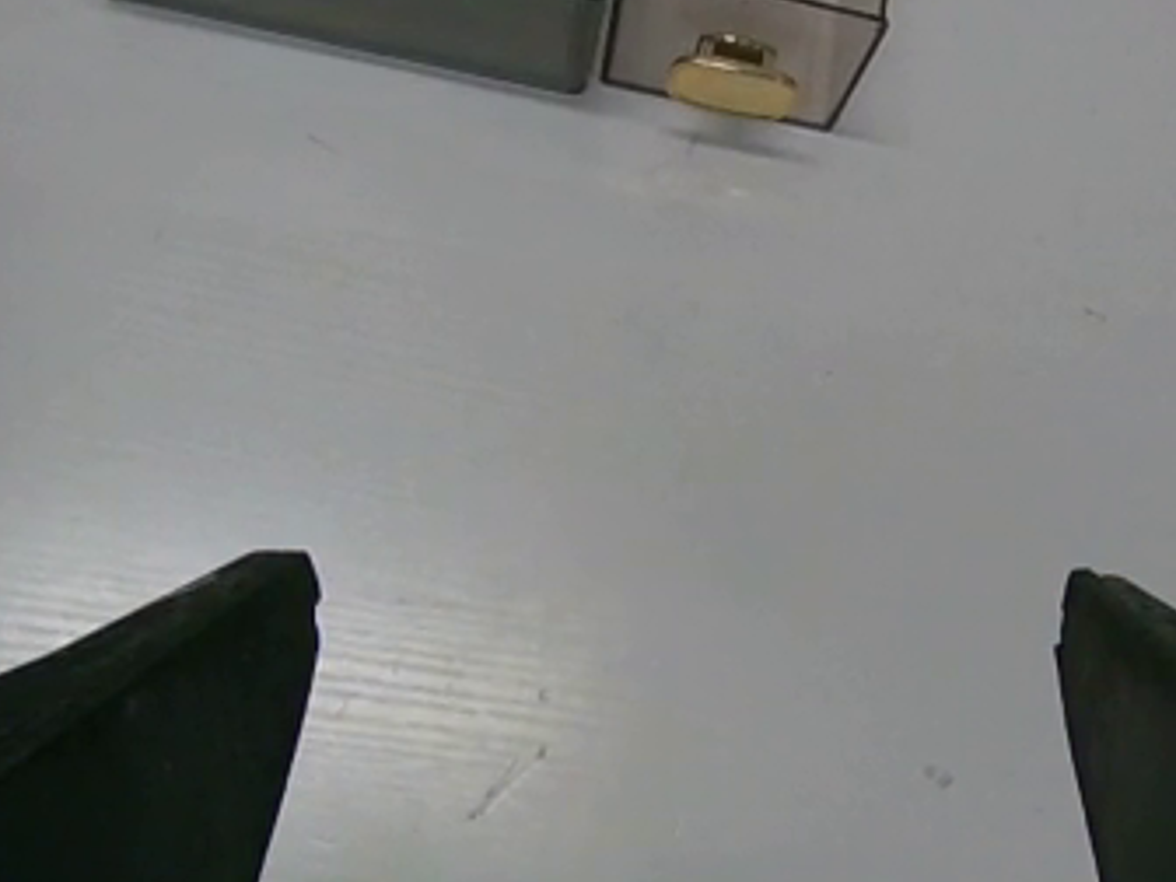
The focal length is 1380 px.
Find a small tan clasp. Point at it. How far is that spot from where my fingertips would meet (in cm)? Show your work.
Where the fingertips would meet: at (679, 594), depth ≈ 14.9 cm
Small tan clasp: at (736, 71), depth ≈ 41.2 cm
Ahead = object depth - fingertip depth = 41.2 - 14.9 = 26.3 cm
Right of the fingertips ≈ 0.7 cm
Down from the fingertips ≈ -12.7 cm
Total distance = √(ahead² + right² + down²) = √(26.3² + 0.7² + (-12.7)²) = 29.2 cm
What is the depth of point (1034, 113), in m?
0.474
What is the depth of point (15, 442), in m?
0.383
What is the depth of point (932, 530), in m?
0.425
